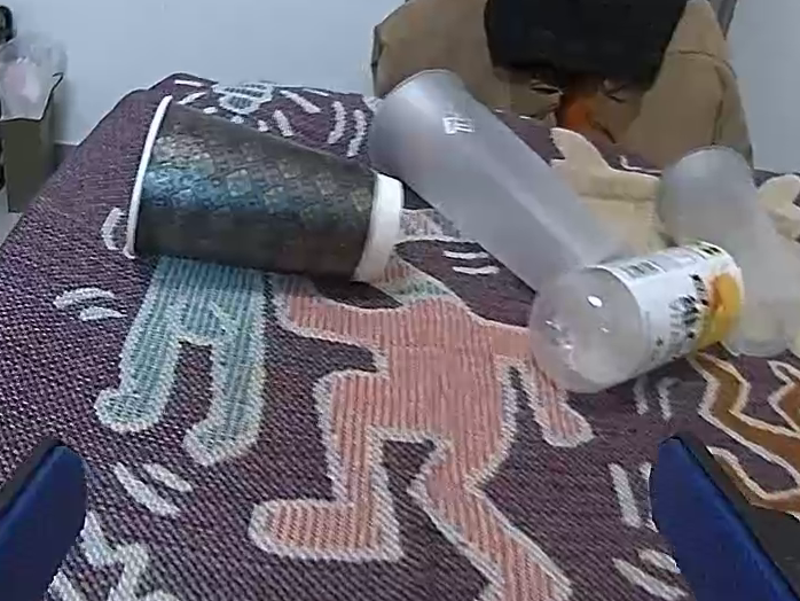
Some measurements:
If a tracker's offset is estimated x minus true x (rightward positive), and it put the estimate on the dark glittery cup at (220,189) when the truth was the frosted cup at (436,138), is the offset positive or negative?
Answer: negative
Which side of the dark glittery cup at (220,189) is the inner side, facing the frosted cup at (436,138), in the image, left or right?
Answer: right
